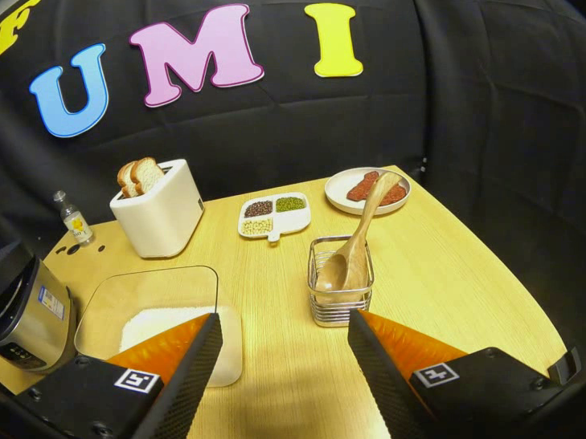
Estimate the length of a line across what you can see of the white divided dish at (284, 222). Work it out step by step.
Physical size ≈ 17.2 cm
Edges: (237, 224), (310, 212)
Size in the image = √((310 - 237)² + (224 - 212)²) = 74 px
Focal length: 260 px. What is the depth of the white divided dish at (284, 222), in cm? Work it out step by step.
Distance = focal length · physical size / size in the image = 260 · 17.2 / 74 = 60.4 cm
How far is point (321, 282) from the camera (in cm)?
32.3
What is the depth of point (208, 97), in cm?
70.2
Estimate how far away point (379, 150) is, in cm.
90.1
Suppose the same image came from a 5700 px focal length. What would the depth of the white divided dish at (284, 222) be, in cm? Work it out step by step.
Distance = focal length · physical size / size in the image = 5700 · 17.2 / 74 = 1324.9 cm
